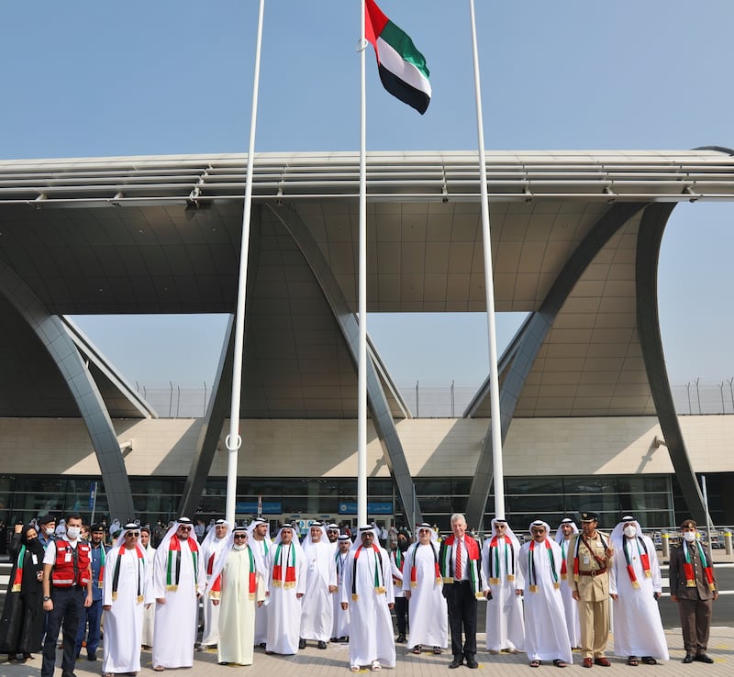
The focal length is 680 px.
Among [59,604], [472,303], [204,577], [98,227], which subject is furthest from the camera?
[472,303]

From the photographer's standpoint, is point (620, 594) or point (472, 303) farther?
point (472, 303)

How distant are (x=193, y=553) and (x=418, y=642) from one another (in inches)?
135

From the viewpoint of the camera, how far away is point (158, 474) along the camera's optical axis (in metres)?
31.6

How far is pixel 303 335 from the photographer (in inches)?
1160

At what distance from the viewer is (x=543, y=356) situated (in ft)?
99.3

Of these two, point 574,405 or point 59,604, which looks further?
point 574,405

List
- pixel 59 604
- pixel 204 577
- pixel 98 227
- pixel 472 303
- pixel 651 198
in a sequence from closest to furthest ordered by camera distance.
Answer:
pixel 59 604 < pixel 204 577 < pixel 651 198 < pixel 98 227 < pixel 472 303

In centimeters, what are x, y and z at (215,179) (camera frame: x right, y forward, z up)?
(-458, 2052, 480)

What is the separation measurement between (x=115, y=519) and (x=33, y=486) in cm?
963

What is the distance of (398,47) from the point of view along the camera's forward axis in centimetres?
1475

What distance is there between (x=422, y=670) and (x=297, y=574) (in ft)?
7.82

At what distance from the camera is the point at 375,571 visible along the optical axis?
30.7 ft

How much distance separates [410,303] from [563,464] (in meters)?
10.8

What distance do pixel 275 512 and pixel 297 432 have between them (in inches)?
156

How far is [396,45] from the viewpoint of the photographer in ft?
48.4

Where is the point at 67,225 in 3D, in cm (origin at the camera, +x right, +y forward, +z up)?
(-1069, 2425, 404)

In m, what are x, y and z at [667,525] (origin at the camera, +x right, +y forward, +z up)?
(14.39, 32.56, -8.94)

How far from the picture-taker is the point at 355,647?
8.77 meters

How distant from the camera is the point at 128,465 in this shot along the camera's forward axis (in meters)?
31.6

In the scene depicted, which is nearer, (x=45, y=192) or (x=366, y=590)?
(x=366, y=590)

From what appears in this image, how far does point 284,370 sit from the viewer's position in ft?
101

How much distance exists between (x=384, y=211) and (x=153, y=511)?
1922 cm
